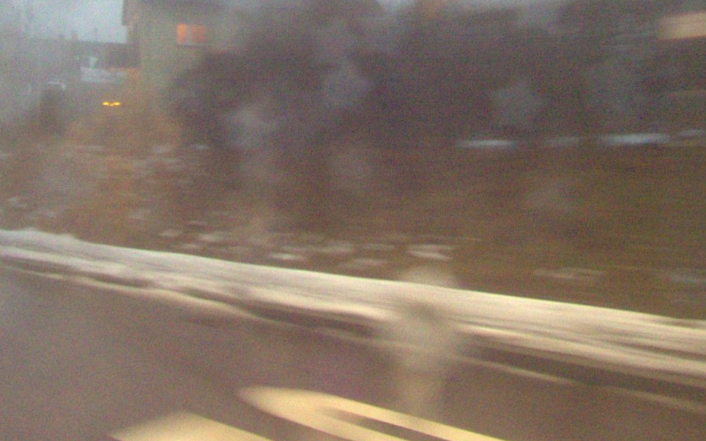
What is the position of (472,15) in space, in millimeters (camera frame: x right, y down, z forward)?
(1479, -2492, 9074)

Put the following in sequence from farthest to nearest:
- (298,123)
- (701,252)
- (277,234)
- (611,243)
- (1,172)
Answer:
(1,172) → (298,123) → (277,234) → (611,243) → (701,252)

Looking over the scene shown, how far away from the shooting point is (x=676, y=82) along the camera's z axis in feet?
25.6

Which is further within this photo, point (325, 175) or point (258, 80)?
point (258, 80)

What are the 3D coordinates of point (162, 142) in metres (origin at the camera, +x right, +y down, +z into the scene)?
(-3.22, -1.27, 12.08)

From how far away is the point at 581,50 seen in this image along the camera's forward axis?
829 centimetres

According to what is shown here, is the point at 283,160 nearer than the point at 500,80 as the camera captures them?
No

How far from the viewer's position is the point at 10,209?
14.6m

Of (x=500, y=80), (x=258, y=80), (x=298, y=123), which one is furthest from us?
(x=258, y=80)

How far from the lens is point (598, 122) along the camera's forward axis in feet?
27.6

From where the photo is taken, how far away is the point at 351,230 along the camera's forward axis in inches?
366

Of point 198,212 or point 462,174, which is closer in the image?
point 462,174

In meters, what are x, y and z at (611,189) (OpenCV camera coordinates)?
(2.73, -0.33, 7.96)

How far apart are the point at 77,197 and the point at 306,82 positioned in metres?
4.61

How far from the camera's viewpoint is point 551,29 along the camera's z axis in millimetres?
8434

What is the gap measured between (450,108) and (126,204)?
5506 millimetres

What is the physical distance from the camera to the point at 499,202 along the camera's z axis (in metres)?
8.46

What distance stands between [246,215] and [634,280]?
5.50 metres

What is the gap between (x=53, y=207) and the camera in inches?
499

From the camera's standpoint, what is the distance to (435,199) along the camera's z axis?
891 centimetres

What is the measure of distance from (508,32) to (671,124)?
203cm

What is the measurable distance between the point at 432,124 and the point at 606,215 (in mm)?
2806

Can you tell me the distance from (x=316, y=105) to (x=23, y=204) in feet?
24.7
